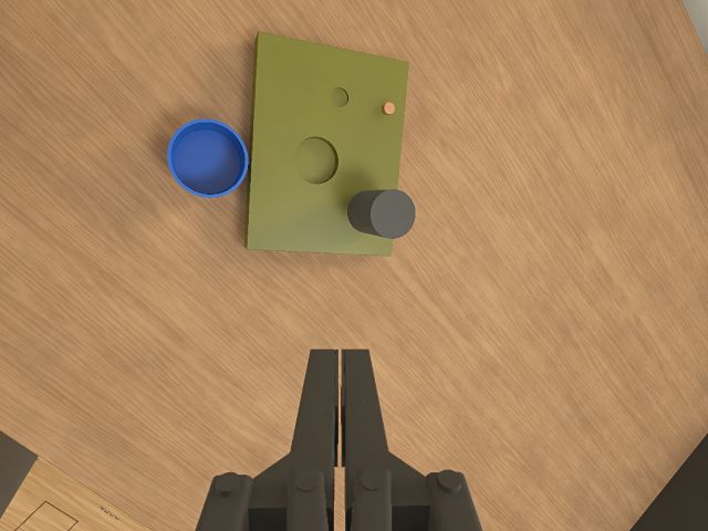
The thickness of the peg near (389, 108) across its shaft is 11 millimetres.
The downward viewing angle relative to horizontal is 69°.
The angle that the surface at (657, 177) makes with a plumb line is 90°.
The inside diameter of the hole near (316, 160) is 44 millimetres.
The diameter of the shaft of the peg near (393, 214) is 43 millimetres.
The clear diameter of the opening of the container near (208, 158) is 60 millimetres.
